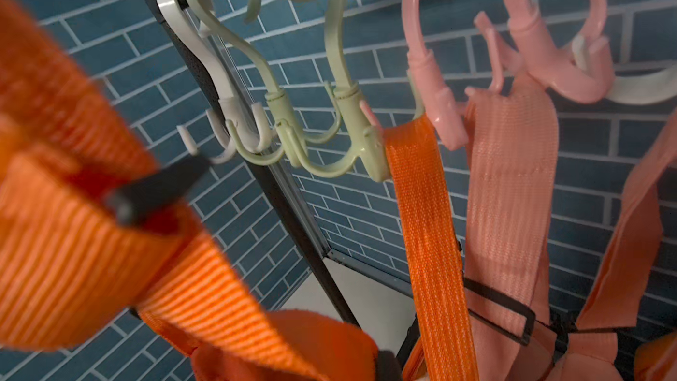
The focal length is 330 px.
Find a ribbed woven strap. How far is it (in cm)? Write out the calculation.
Pixel: (435, 266)
Endpoints: (414, 294), (462, 285)
Span in the image = sqrt((462 - 414)^2 + (294 - 285)^2) = 49 px
Actual span: about 2.5 cm
Depth = focal length * actual span / span in the image = 330 * 2.5 / 49 = 16.8 cm
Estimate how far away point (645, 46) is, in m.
0.234
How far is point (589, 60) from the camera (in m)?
0.135
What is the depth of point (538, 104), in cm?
13.7
